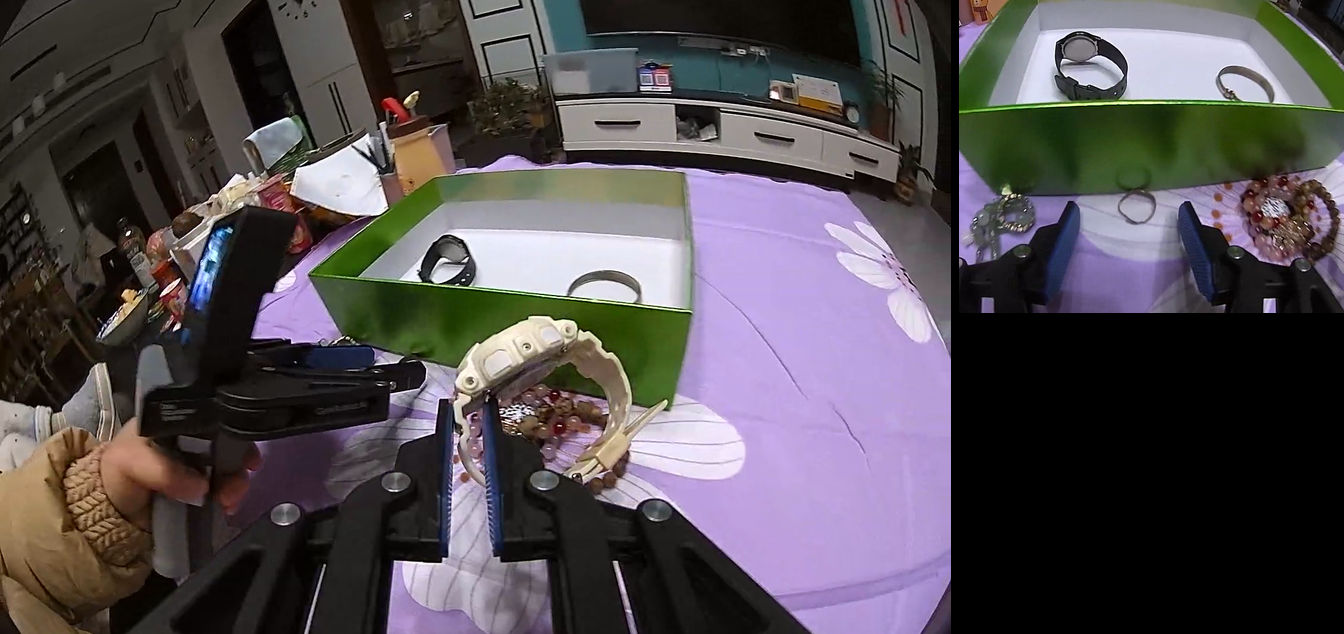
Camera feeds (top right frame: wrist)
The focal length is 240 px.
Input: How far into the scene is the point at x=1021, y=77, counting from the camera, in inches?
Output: 6.7 in
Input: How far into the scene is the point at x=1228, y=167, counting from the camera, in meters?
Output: 0.137 m
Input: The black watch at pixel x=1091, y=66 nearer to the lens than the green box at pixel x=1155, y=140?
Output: no
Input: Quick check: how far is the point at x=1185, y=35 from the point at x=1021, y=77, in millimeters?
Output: 192 mm
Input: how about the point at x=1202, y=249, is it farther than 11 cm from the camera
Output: no
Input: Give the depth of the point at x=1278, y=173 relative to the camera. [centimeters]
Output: 16.1 cm
